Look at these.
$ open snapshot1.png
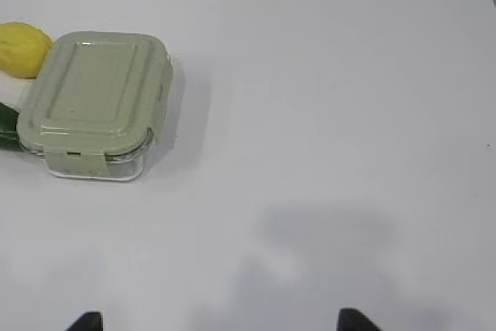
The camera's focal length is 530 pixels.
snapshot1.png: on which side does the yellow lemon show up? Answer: Left
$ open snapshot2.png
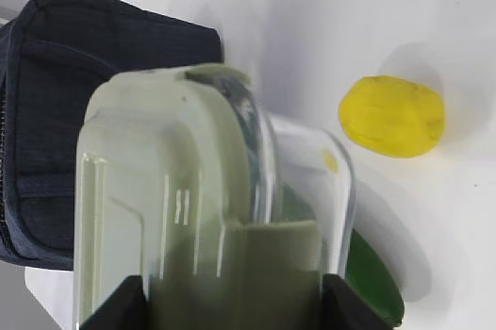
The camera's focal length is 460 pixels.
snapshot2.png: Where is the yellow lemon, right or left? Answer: Right
